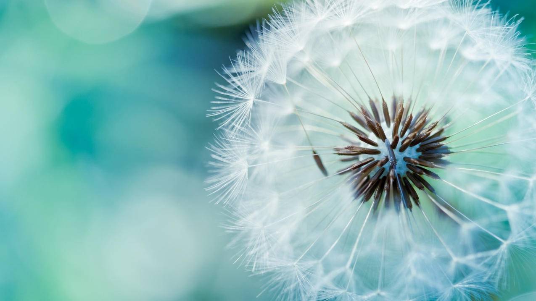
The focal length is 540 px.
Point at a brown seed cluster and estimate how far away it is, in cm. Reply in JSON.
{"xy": [392, 153], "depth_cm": 5.8}
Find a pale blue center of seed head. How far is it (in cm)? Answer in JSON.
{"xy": [395, 151], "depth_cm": 6.0}
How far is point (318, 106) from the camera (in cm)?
6.7
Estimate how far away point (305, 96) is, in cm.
6.8
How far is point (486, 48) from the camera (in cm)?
5.8
